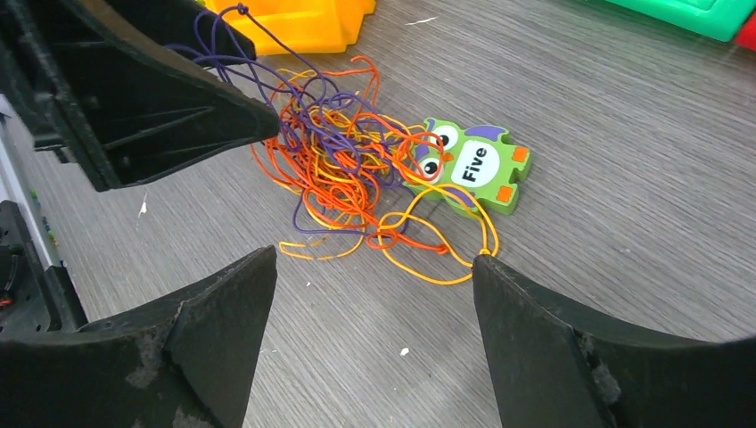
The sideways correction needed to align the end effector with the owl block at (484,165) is 63 millimetres to the right.
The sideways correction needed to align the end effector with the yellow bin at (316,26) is 44 millimetres to the left.
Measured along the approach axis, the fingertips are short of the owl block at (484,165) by 82 millimetres.
